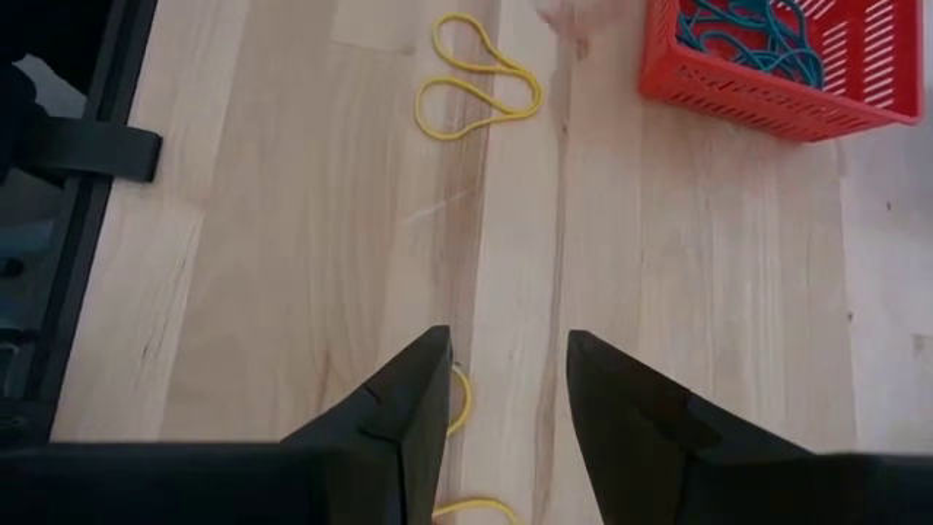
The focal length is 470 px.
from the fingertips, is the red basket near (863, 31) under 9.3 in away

no

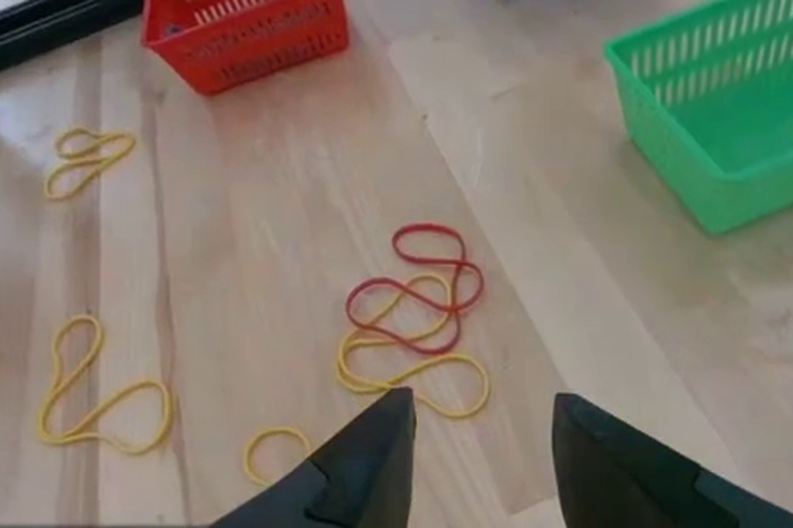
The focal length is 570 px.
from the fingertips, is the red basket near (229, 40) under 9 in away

no

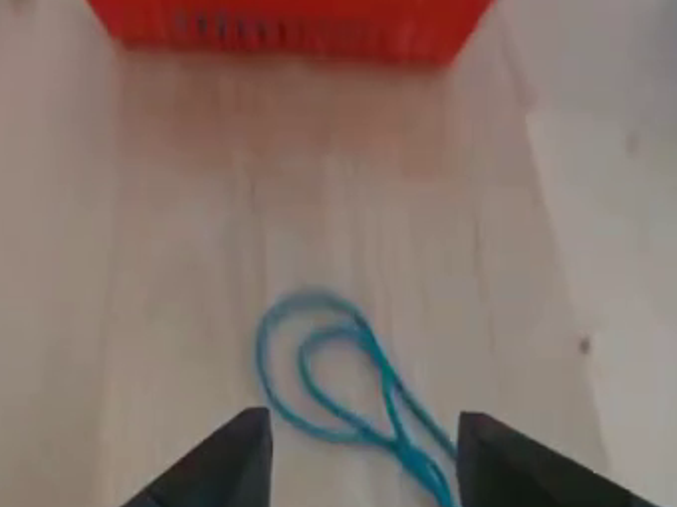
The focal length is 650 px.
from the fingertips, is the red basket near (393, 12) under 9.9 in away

yes

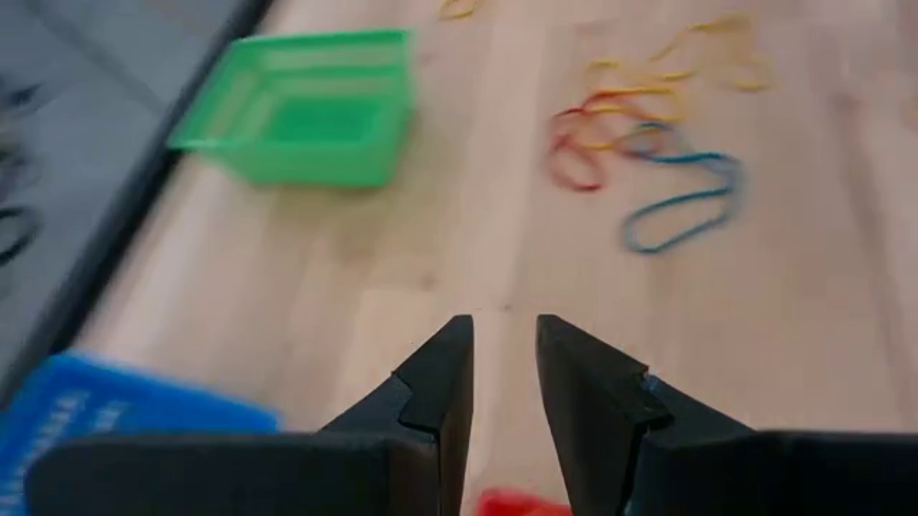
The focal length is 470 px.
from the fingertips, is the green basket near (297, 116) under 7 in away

no

